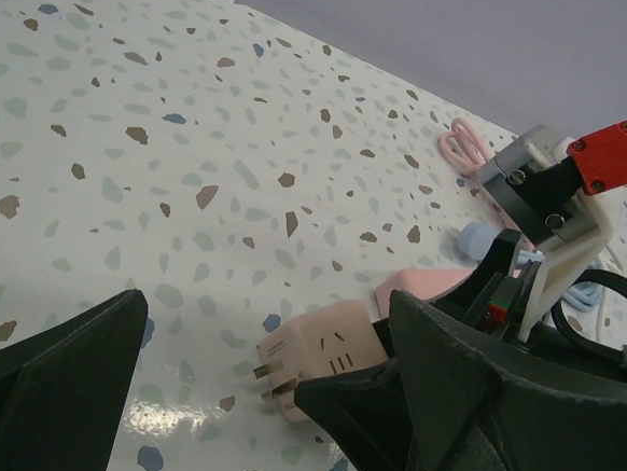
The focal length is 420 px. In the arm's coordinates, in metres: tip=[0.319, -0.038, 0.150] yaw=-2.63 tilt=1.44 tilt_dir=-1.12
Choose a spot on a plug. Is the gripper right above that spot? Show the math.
Plug: at (331, 340)
Going straight down, the gripper lands at: (181, 386)
Gap right in the picture ≈ 0.075 m
Gap up in the picture ≈ 0.022 m
Picture right, in the arm's axes = (cos(yaw), sin(yaw)) = (cos(-2.63), sin(-2.63)) = (-0.872, -0.490)
Picture up, in the arm's axes = (-sin(yaw), cos(yaw)) = (0.490, -0.872)
Move = gap right * picture right + gap up * picture up = 0.075 * (-0.872, -0.490) + 0.022 * (0.490, -0.872) = (-0.055, -0.056) m
New position = tip + move = (0.319, -0.038) + (-0.055, -0.056) = (0.264, -0.094) m
Length of the move = sqrt((-0.055)^2 + (-0.056)^2) = 0.078 m
Lined up (within 0.02 m)? 0.078 >= 0.02, so no
